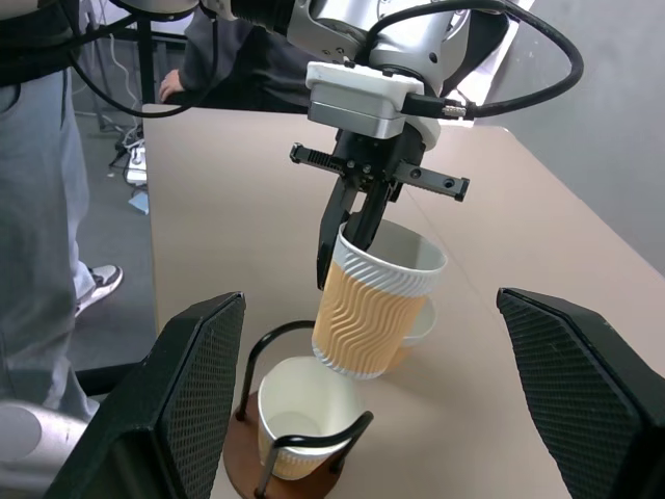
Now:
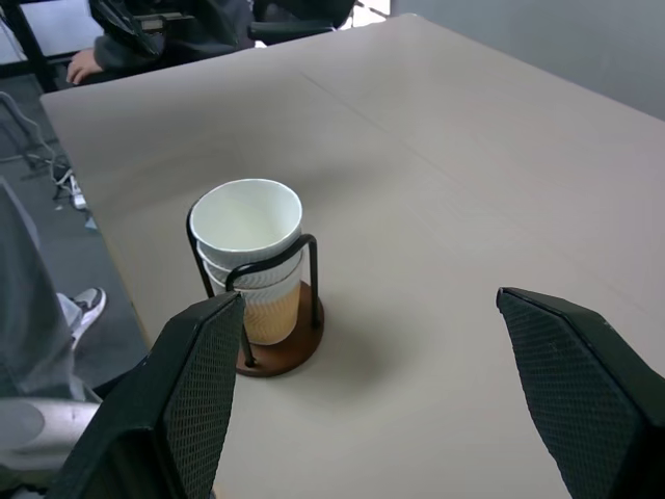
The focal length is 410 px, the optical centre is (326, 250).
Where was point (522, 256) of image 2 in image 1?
hidden
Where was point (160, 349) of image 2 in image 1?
on the gripper
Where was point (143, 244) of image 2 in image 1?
hidden
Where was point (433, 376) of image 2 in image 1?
out of view
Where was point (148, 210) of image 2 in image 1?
[208, 267]
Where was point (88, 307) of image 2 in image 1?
[103, 283]
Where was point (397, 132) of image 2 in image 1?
[462, 260]
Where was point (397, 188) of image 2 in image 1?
[448, 326]
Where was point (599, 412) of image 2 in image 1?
on the gripper
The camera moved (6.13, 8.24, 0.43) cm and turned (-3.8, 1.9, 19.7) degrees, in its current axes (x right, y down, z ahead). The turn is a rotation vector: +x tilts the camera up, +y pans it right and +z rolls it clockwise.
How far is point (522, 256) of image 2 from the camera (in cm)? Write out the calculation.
In image 1: hidden, so can't triangulate
Estimated depth ≈ 42.3 cm
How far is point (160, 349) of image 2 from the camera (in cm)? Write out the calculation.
In image 1: it moves with the camera, so can't triangulate
Estimated depth ≈ 7.2 cm
